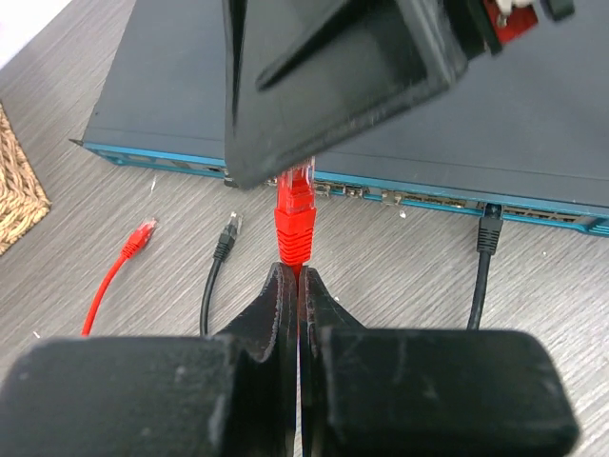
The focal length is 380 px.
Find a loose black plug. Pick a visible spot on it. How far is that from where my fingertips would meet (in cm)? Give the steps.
Where the fingertips would meet: at (297, 276), depth ≈ 14.9 cm
Loose black plug: at (228, 231), depth ≈ 31.1 cm
Ahead = object depth − fingertip depth = 31.1 − 14.9 = 16.2 cm
Right of the fingertips ≈ -6.0 cm
Down from the fingertips ≈ -1.7 cm
Distance = √(ahead² + right² + down²) = √(16.2² + (-6.0)² + (-1.7)²) = 17.4 cm
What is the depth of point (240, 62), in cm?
10.0
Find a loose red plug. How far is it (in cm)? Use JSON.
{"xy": [143, 233], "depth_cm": 34.4}
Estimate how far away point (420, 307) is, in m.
0.262
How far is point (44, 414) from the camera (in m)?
0.030
